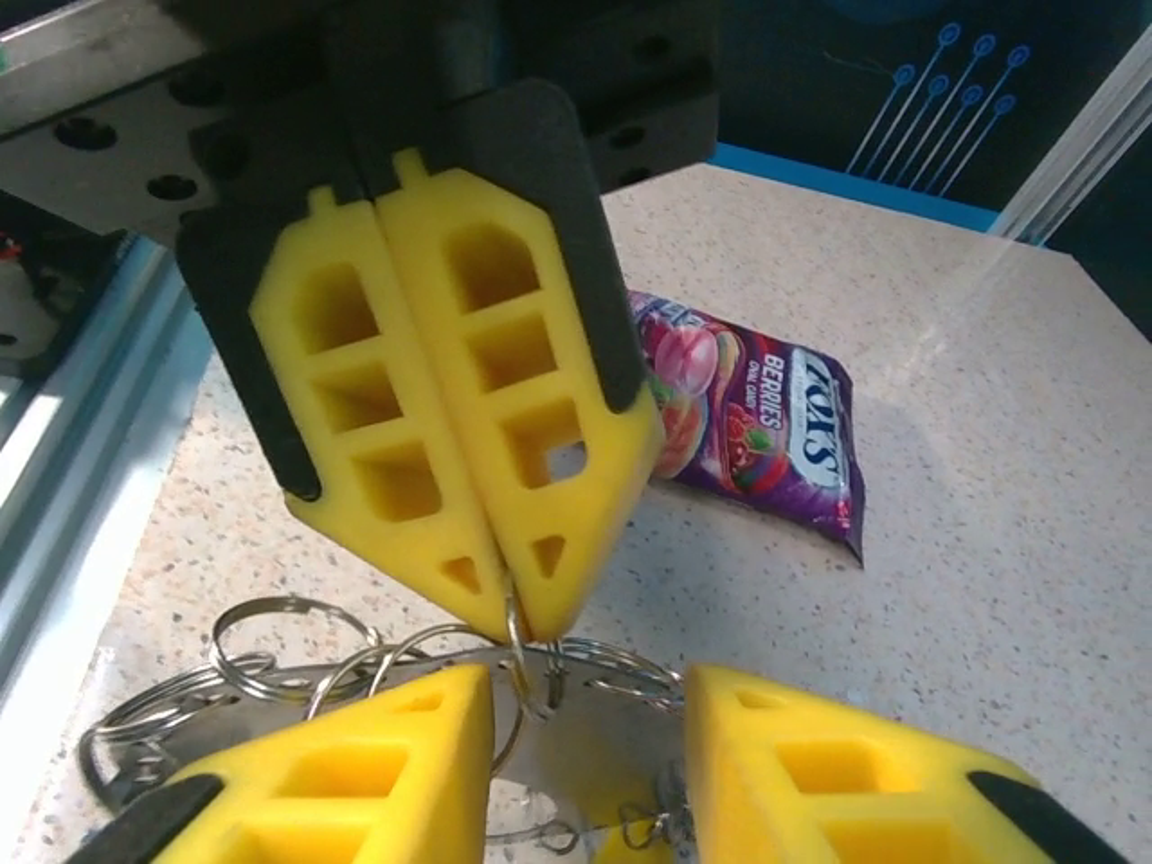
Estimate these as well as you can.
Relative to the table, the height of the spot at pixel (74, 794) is 0 centimeters.
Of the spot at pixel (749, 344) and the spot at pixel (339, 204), the spot at pixel (339, 204) is higher.
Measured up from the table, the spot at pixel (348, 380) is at 18 centimeters.
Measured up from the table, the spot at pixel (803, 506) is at 2 centimeters.
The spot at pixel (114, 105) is 20 centimeters above the table.
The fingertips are 16 centimeters off the table.
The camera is 25 centimeters above the table.
